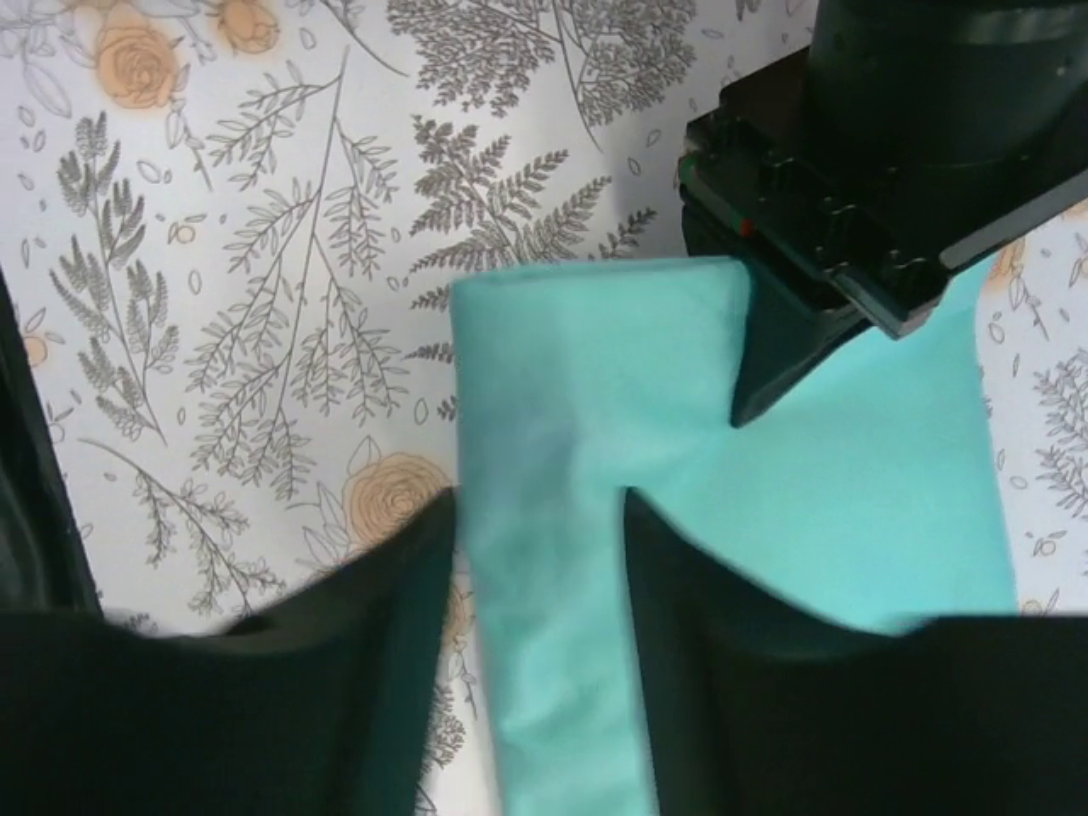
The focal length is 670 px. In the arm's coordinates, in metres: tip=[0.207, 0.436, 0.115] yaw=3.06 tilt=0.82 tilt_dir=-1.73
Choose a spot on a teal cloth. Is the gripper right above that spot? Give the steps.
Teal cloth: at (855, 502)
Going straight down, the gripper lands at: (522, 453)
Error right in the image ≈ 0.119 m
Error up in the image ≈ -0.016 m
Image right, in the arm's axes = (cos(yaw), sin(yaw)) = (cos(3.06), sin(3.06)) = (-0.997, 0.082)
Image up, in the arm's axes = (-sin(yaw), cos(yaw)) = (-0.082, -0.997)
Move = error right · image right + error up · image up = 0.119 · (-0.997, 0.082) + (-0.016) · (-0.082, -0.997) = (-0.117, 0.026) m
Target = tip + move = (0.207, 0.436) + (-0.117, 0.026) = (0.090, 0.462) m
Distance to move = √((-0.117)² + 0.026²) = 0.120 m
Lined up (within 0.02 m)? 0.120 ≥ 0.02, so no
